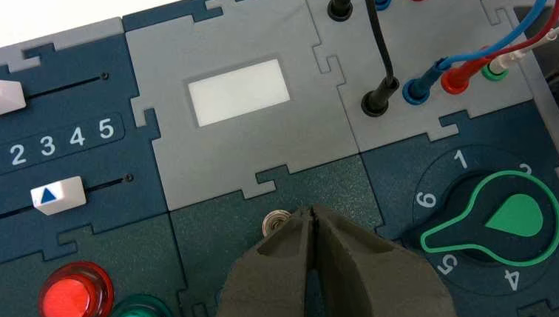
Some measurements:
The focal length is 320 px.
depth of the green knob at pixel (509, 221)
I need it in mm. About 133 mm from the camera.
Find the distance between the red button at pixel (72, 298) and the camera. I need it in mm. 142 mm, roughly.
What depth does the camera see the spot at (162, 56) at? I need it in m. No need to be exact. It's roughly 0.17 m from the lens.
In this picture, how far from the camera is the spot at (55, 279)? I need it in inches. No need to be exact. The camera is 6 in from the spot at (55, 279).
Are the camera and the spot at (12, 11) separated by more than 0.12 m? Yes.
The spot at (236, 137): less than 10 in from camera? Yes.
